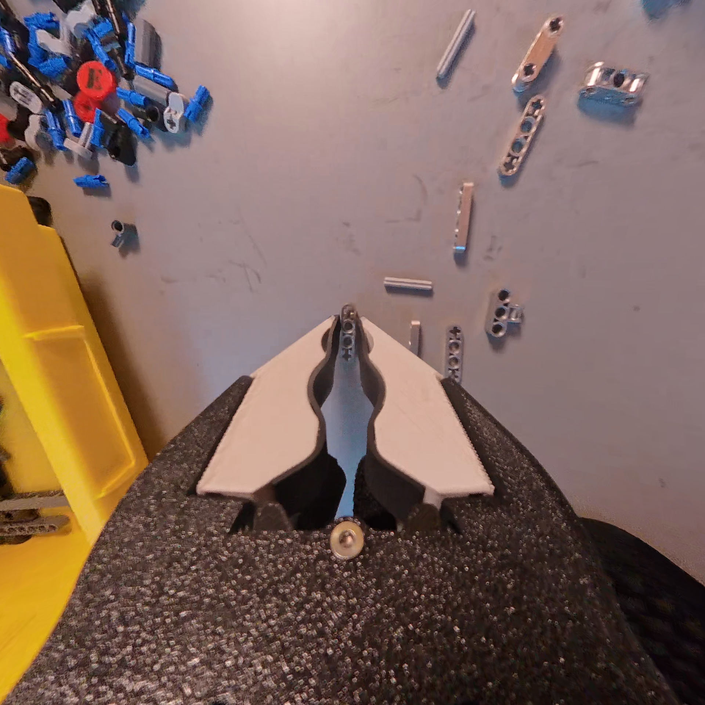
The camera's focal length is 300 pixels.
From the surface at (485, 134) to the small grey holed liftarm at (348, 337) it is 112 millimeters.
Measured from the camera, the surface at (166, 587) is 46 millimeters away.
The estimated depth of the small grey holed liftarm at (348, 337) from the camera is 157 millimeters.
